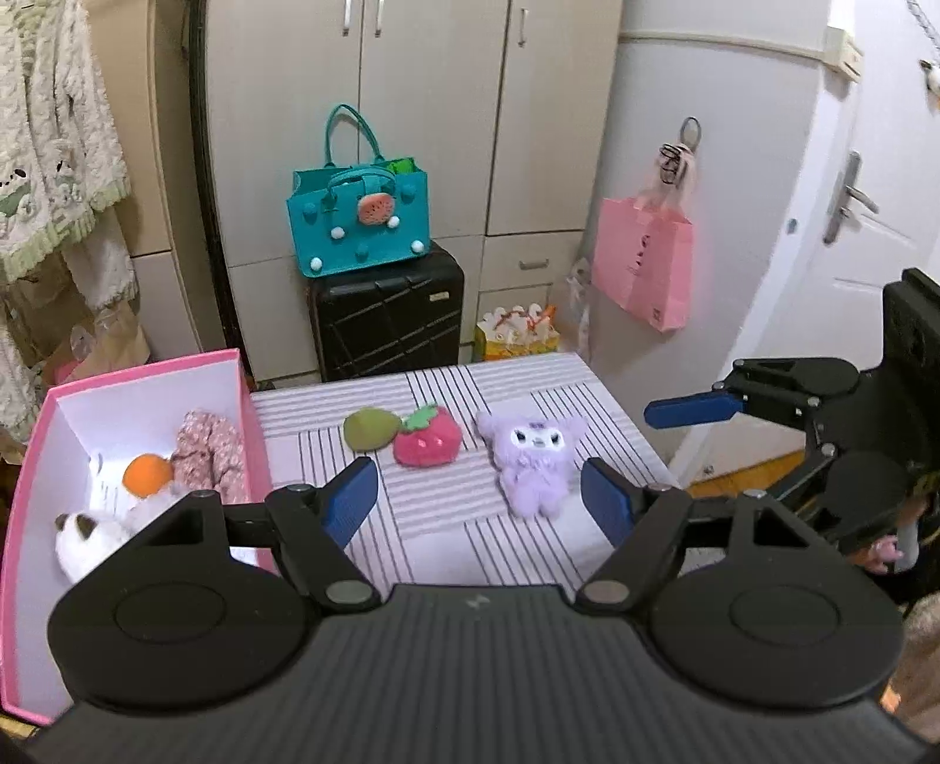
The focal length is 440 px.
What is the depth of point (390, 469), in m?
0.374
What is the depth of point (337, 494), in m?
0.112
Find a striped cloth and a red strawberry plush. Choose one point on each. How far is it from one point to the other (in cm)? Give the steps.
Striped cloth: at (442, 523), depth ≈ 33.6 cm
Red strawberry plush: at (429, 439), depth ≈ 36.5 cm
Difference in the image plane ≈ 6.6 cm
Depth difference = 36.5 − 33.6 = 2.9 cm
Total distance = √(difference in the image plane² + depth difference²) = √(6.6² + 2.9²) = 7.2 cm
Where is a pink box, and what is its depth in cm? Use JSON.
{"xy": [103, 428], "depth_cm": 28.6}
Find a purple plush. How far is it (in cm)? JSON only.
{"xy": [533, 449], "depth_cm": 36.5}
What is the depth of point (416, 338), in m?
0.998
